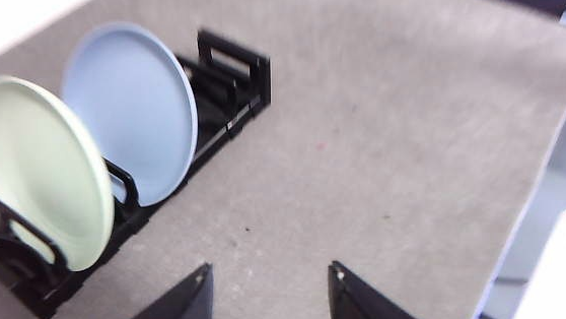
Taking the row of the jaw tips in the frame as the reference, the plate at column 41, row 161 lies above it.
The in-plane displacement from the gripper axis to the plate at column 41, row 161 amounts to 0.235 m left and 0.072 m down.
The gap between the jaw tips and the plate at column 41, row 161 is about 0.418 m.
